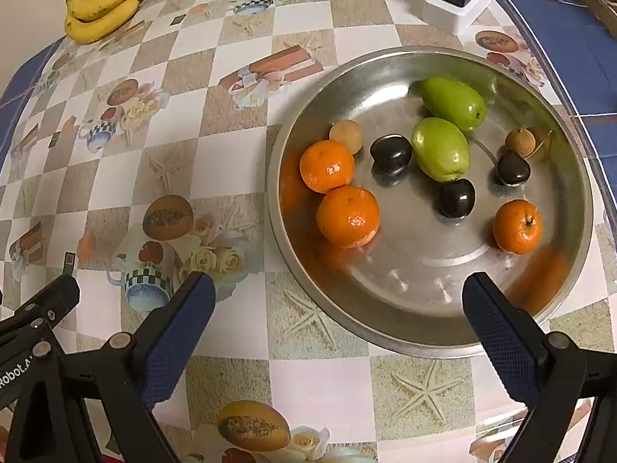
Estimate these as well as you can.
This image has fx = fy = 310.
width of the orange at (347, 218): 39 millimeters.
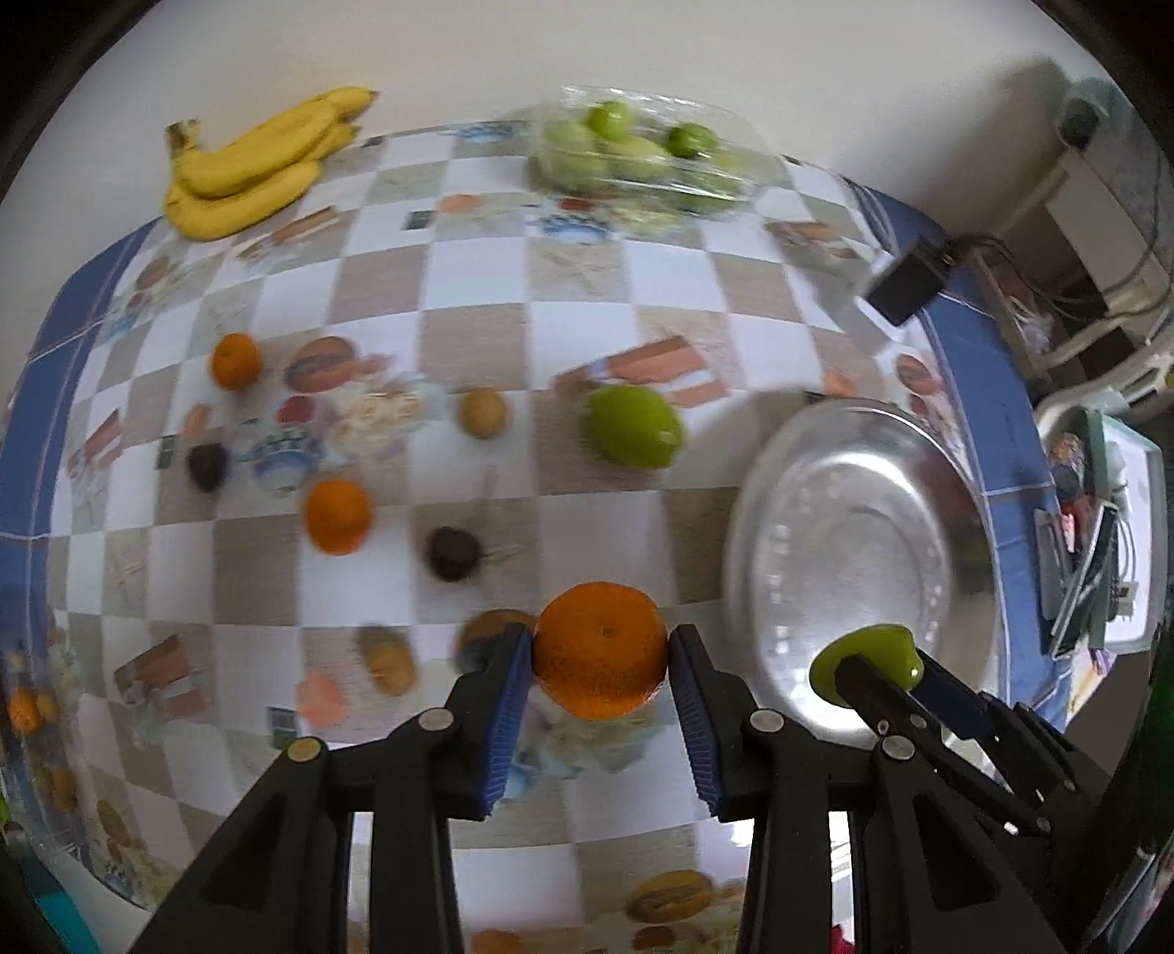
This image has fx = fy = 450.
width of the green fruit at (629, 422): 50 millimeters.
